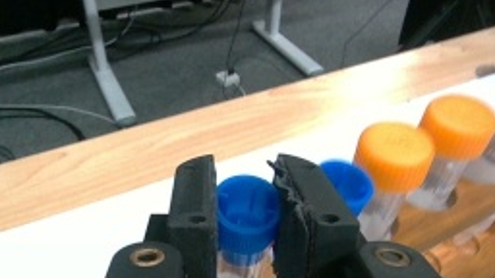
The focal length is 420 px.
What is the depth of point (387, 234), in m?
0.145
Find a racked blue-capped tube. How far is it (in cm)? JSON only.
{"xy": [246, 192], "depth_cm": 10.0}
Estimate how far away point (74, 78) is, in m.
1.601
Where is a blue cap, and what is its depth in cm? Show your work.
Position in the image: (350, 180)
Edges: (337, 161), (367, 204)
Apparent span = sqrt((367 - 337)^2 + (204 - 161)^2) = 52 px
Actual span ≈ 1.2 cm
Depth = focal length * actual span / apparent span = 420 * 1.2 / 52 = 9.7 cm
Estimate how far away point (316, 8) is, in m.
2.046
